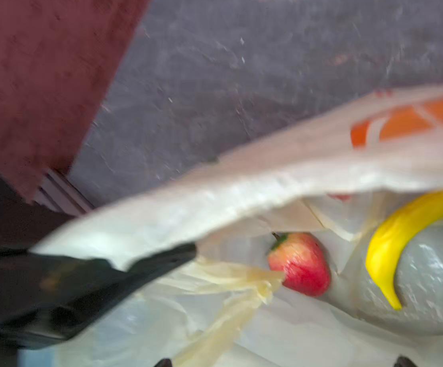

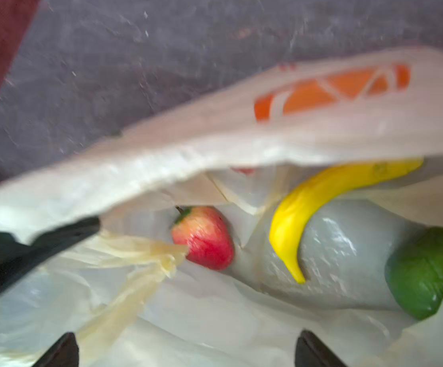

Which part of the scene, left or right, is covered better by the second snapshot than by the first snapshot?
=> Right.
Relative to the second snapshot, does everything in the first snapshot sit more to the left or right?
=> Right.
